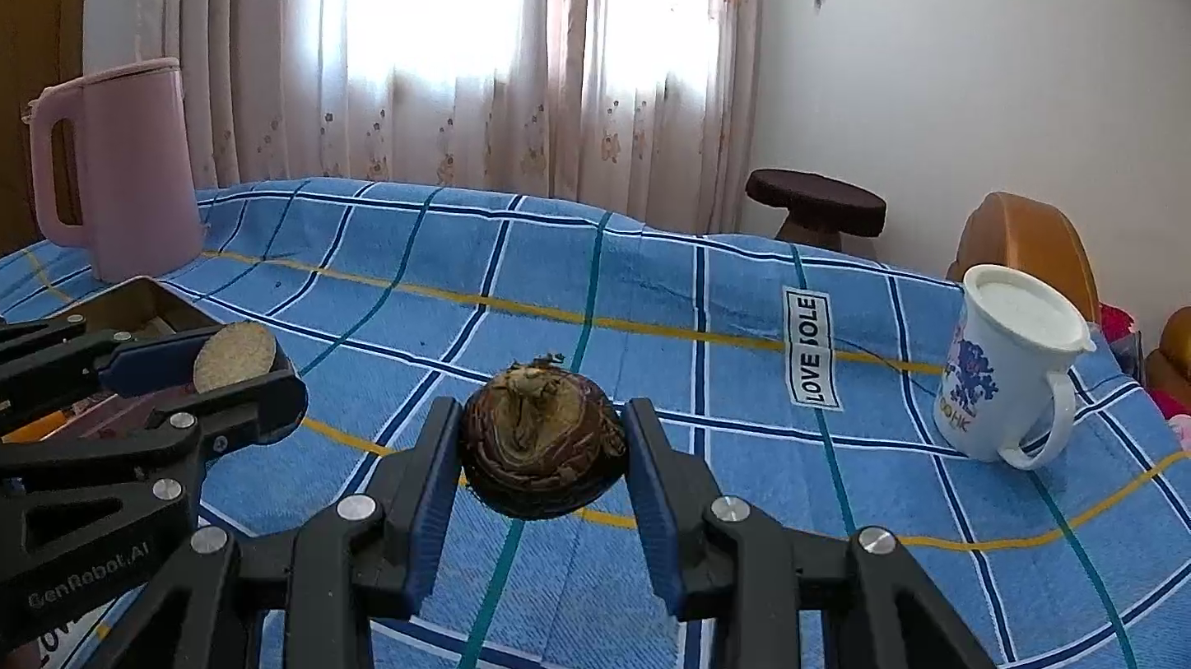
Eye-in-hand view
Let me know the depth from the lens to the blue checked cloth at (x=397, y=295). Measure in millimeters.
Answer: It's about 373 millimeters away.
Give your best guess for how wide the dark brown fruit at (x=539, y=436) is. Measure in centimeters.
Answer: 3.6 centimeters wide.
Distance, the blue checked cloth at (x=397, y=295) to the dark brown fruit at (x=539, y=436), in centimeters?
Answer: Approximately 29.1 centimeters.
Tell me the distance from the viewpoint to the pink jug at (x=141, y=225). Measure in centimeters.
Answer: It's about 37.9 centimeters away.
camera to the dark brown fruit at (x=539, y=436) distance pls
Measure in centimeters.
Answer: 10.3 centimeters from the camera.
